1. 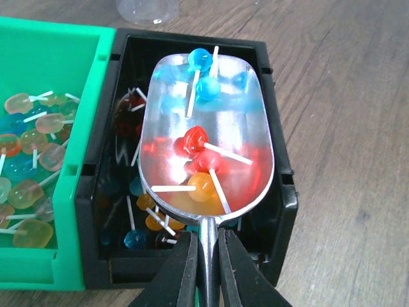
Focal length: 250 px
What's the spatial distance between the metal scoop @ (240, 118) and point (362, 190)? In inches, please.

7.1

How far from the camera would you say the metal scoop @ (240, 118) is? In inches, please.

5.0

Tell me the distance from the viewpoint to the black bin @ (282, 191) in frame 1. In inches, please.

5.6

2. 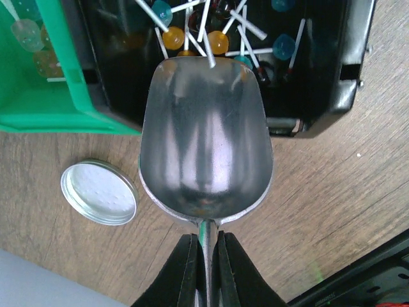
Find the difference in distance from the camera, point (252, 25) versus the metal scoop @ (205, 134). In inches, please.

1.9

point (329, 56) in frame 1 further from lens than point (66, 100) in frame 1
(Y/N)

Y.

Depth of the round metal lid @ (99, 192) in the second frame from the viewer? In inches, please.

10.8

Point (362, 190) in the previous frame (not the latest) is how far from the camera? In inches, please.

9.4

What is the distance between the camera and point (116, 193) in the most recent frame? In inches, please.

10.6

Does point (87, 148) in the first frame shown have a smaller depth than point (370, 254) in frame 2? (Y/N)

Y.

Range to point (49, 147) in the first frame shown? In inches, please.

8.4

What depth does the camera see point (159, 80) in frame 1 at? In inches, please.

5.4

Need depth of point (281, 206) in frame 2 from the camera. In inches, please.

9.5

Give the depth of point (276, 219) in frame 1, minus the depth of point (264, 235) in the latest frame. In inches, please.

-4.9

